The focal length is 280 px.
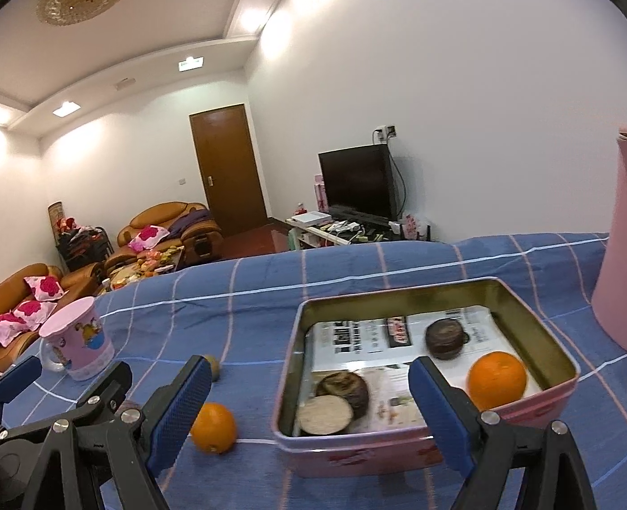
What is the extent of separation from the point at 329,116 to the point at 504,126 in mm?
1494

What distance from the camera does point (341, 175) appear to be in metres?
1.855

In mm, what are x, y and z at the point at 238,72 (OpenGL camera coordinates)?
(-1187, 3023, -3698)

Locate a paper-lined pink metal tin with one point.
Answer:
(399, 455)

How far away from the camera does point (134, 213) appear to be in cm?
349.9

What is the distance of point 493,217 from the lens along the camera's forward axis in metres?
1.053

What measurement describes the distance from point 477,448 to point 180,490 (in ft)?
0.609

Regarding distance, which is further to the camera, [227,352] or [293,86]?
[293,86]

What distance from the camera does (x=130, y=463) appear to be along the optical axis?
43mm

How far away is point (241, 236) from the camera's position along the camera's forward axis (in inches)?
160.30

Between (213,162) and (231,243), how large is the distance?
1.330 m

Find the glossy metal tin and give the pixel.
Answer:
(543, 333)

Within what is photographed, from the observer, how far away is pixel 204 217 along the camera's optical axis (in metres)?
3.368

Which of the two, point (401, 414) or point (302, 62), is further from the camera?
point (302, 62)

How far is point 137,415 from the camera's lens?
6.1cm

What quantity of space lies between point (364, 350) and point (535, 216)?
1.075 metres

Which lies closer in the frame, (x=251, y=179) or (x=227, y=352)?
(x=227, y=352)

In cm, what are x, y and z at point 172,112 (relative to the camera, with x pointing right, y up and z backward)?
(-212.8, 225.2, -343.8)

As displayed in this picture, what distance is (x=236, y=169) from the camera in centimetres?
408.2
